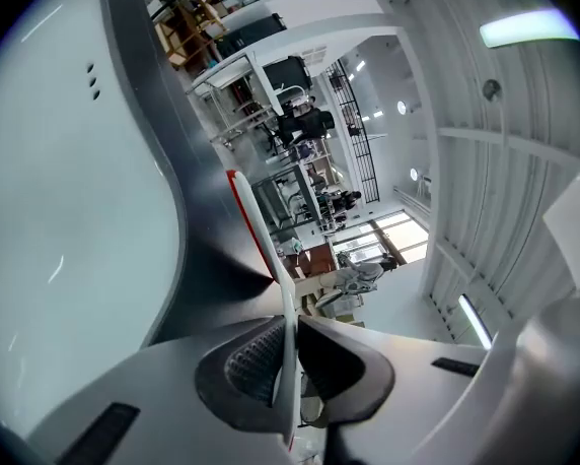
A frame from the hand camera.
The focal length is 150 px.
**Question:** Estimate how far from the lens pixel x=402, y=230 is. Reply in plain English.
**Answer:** Maybe 16.1 feet.

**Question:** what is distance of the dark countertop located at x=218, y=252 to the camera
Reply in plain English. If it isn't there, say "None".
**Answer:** That's 0.4 feet.

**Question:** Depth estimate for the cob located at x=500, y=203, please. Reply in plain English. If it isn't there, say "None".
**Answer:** None

